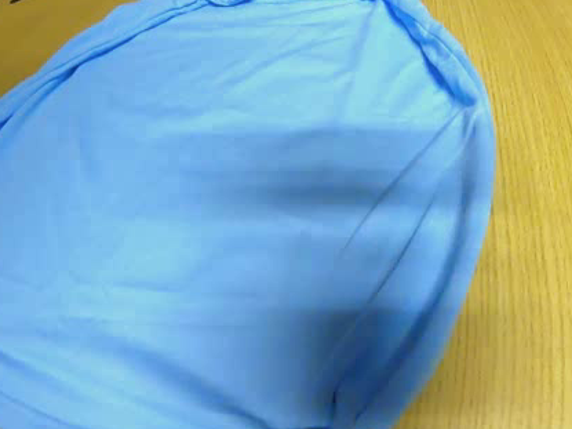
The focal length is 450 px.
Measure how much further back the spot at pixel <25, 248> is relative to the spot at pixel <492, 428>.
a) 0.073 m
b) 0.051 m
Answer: a
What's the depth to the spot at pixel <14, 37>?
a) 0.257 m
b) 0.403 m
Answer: b
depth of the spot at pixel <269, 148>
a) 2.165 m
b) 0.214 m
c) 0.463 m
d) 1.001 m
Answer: b
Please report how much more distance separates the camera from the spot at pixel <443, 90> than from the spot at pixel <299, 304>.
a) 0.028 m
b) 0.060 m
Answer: b
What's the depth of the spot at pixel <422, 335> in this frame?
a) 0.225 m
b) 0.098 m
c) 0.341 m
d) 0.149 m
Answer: d
